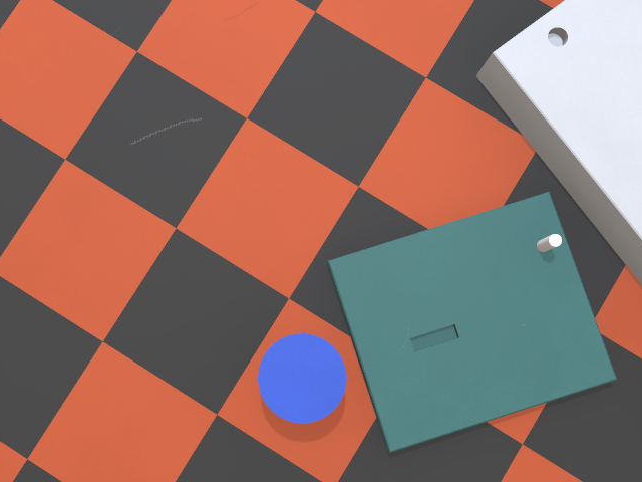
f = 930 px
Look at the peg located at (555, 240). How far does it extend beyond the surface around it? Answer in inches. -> 0.6
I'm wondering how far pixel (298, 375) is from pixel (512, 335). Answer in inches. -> 3.1
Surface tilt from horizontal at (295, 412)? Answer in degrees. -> 0
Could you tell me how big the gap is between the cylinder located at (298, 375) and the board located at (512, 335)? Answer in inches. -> 0.3
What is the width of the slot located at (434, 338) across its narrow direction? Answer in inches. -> 0.2
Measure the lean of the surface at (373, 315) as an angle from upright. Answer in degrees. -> 90
